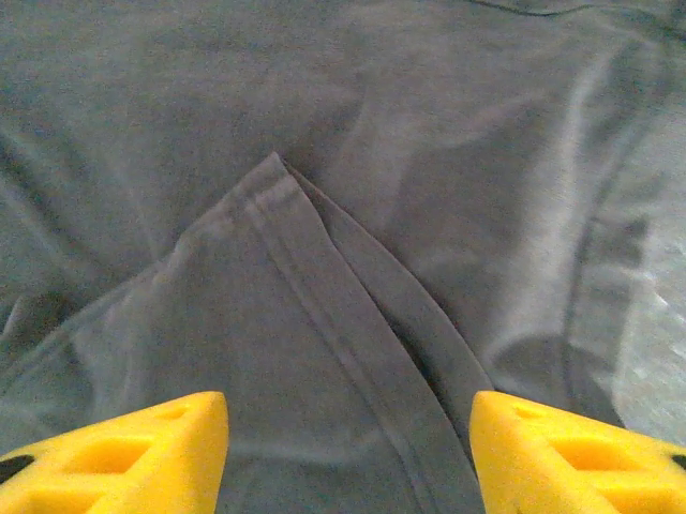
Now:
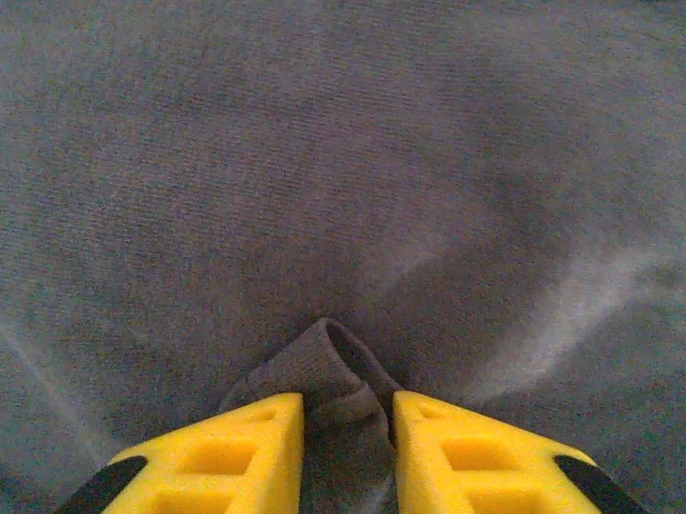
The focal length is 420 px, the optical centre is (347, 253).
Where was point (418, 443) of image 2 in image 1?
on the gripper
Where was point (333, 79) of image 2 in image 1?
[285, 37]
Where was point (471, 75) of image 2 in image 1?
[352, 33]
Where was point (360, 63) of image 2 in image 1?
[299, 29]
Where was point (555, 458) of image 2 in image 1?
on the gripper
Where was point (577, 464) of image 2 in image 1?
on the gripper
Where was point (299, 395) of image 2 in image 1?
on the gripper
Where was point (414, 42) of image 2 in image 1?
[324, 18]
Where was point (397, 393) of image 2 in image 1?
on the gripper
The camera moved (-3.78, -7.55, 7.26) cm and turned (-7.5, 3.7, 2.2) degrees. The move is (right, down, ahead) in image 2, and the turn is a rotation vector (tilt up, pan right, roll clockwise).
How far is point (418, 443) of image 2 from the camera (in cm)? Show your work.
Same point in image 1: it moves with the camera, so can't triangulate
Depth ≈ 6.8 cm
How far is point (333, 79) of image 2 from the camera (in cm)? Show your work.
Same point in image 1: (285, 37)
Lens distortion: small
With the camera's turn undone = (285, 37) rotated by (7.5, -3.7, -2.2) degrees = (240, -38)
Parallax in y = -38 − 79 = -117 px
Pixels from centre = -38 − 253 = -291 px
Depth = (focal length × move down − pixels from centre × move ahead) / parallax = (420 × (-7.55) − (-291) × 7.26) / (-117) = (-3171 − (-2112.66)) / (-117) = -1058.34 / (-117) = 9.0 cm
